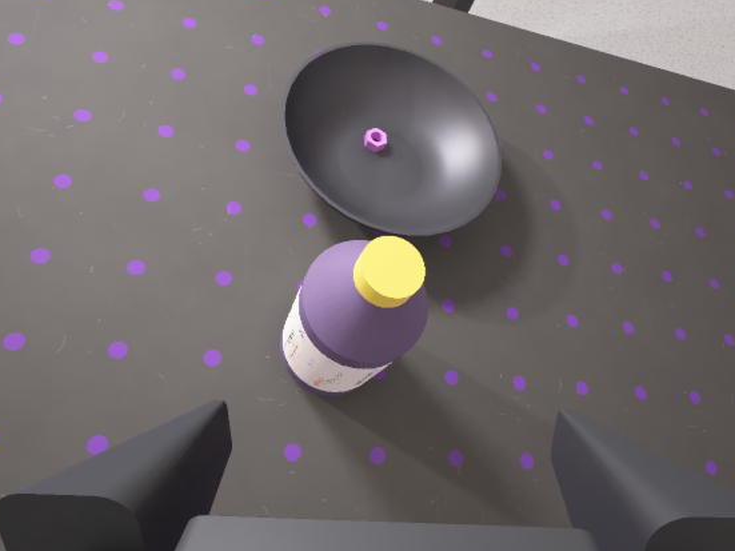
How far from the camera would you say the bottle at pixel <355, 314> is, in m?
The distance between the lens and the bottle at pixel <355, 314> is 0.232 m.

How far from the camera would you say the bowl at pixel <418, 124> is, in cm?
The range from the camera to the bowl at pixel <418, 124> is 43.2 cm.

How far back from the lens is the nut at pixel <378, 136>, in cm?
Relative to the camera, the nut at pixel <378, 136> sits at a depth of 41.6 cm.

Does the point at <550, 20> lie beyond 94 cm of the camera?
yes

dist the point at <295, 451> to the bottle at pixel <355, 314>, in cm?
The direct distance between the point at <295, 451> and the bottle at pixel <355, 314> works out to 12.7 cm.

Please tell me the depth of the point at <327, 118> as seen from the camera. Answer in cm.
In camera coordinates, the point at <327, 118> has a depth of 40.6 cm.

